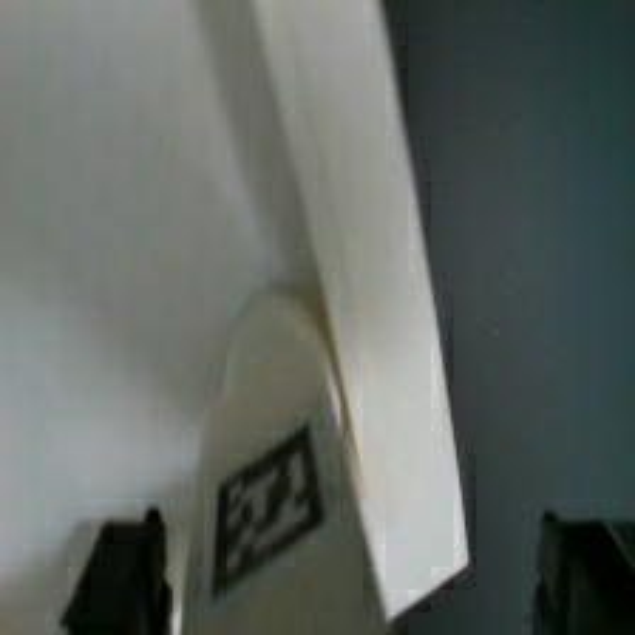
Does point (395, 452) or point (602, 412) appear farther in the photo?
point (602, 412)

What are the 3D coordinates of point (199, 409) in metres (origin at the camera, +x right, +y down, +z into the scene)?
(-0.039, 0.017, 0.142)

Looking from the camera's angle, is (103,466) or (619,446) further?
(619,446)

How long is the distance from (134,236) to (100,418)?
0.114 ft

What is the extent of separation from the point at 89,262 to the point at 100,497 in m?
0.04

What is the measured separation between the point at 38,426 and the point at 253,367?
0.239 feet

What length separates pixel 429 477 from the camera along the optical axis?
12.9cm

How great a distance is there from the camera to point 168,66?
12.3 centimetres

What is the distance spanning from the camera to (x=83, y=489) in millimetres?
142

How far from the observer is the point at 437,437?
12.6 cm

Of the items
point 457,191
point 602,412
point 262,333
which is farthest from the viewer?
point 602,412

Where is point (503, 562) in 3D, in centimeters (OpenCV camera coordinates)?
(7.0, 5.5, 17.5)

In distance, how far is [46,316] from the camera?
130 mm

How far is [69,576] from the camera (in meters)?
0.15

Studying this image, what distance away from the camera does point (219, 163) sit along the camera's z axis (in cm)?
12.9

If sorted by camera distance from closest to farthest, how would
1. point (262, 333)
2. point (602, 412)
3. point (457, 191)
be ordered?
point (262, 333) → point (457, 191) → point (602, 412)

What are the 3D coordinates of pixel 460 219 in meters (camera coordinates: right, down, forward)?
(0.045, -0.017, 0.146)

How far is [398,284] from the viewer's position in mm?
116

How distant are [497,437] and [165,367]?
0.12m

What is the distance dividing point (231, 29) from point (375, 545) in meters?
0.09

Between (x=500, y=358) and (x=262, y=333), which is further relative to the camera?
(x=500, y=358)

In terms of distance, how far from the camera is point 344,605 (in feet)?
0.21

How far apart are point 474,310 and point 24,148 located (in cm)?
13.8
